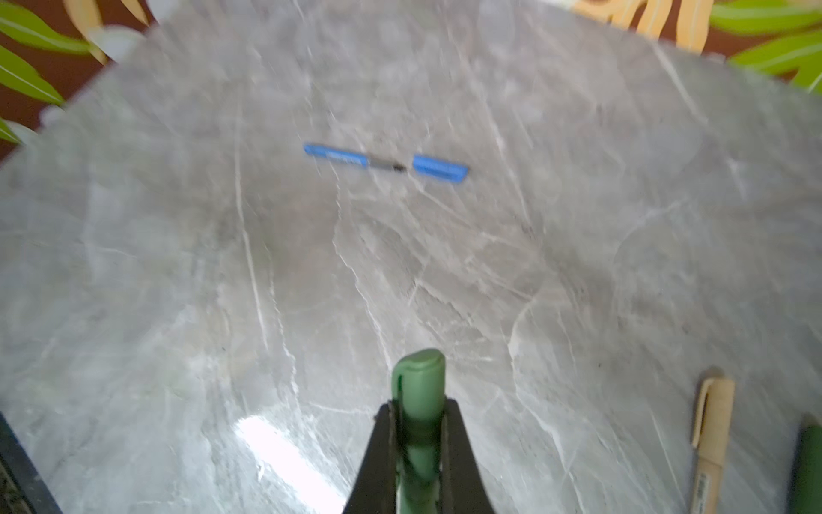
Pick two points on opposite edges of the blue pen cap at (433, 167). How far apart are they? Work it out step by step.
Actual span ~ 5.7 cm
Endpoints: (412, 163), (465, 175)
Span in pixels = sqrt((465 - 412)**2 + (175 - 163)**2) = 54 px
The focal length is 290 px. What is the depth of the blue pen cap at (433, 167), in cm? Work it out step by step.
Depth = focal length * actual span / span in pixels = 290 * 5.7 / 54 = 30.6 cm
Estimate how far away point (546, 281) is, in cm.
26.2
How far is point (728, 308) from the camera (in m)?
0.241
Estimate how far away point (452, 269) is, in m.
0.275
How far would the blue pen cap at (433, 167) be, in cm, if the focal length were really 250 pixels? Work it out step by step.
Depth = focal length * actual span / span in pixels = 250 * 5.7 / 54 = 26.4 cm
